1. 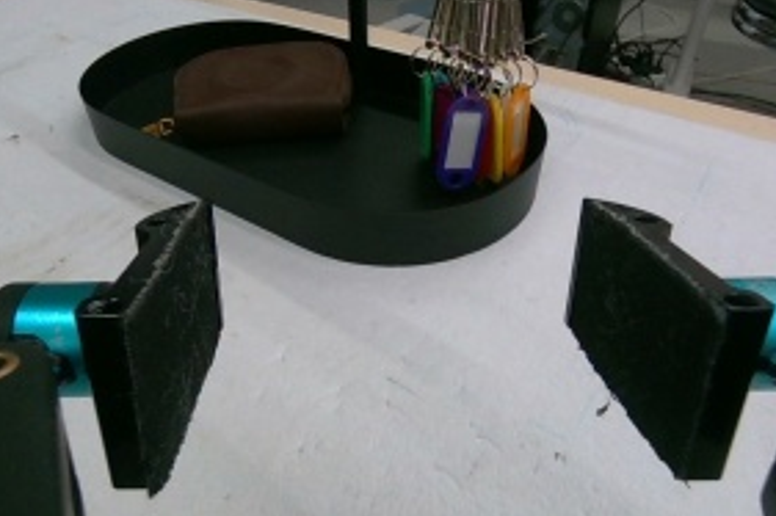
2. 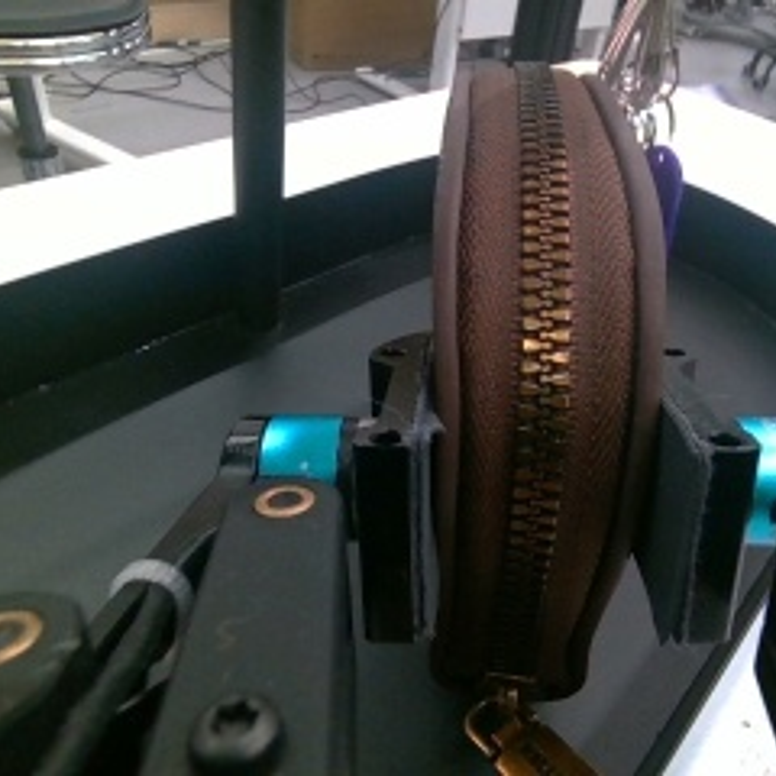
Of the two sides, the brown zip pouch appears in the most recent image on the right.
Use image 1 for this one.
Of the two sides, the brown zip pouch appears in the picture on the left.
